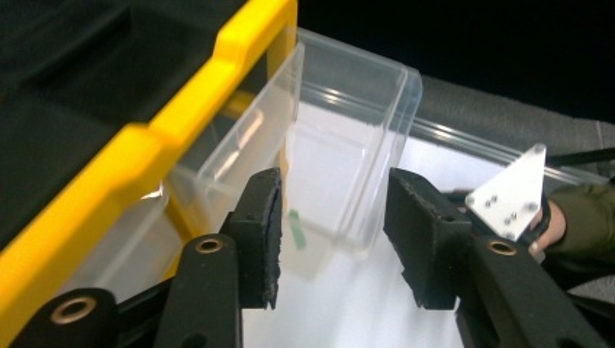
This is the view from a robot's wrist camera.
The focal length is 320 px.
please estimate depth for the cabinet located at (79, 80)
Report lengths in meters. 0.134 meters
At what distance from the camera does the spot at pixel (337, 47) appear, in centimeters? 18.5 centimeters
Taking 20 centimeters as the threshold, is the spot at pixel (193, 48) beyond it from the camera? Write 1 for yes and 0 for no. 0
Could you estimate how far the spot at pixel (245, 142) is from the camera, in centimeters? 16.4 centimeters
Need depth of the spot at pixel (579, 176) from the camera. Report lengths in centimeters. 123.6 centimeters
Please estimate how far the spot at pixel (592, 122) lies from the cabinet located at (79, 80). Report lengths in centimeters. 177.6 centimeters
